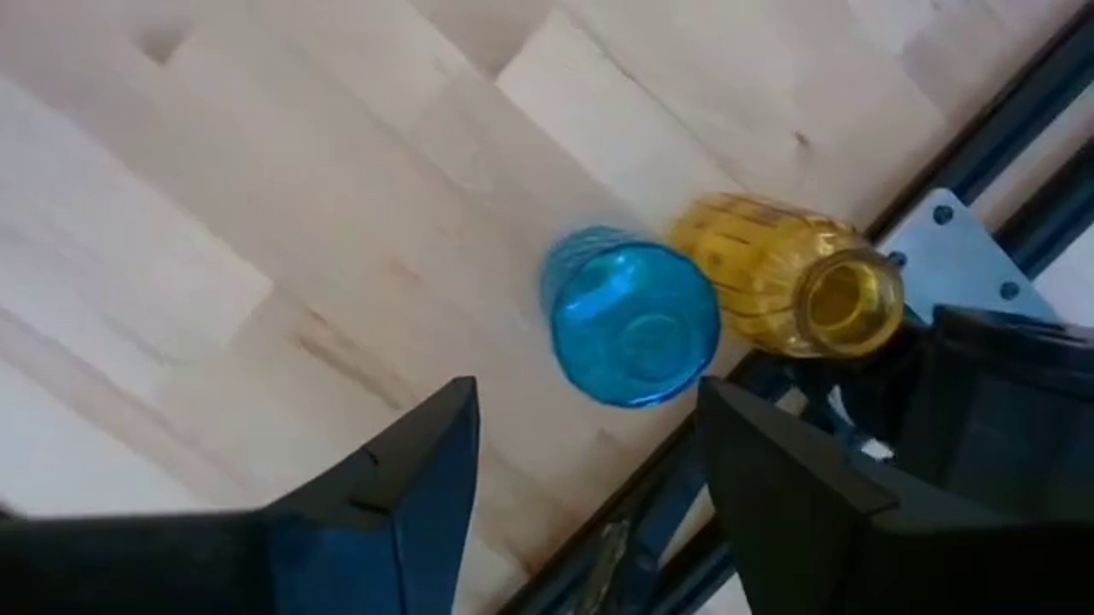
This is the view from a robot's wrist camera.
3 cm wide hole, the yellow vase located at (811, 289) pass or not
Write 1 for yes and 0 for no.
0
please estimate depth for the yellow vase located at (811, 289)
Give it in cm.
18.9 cm
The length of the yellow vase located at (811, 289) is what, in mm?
99 mm
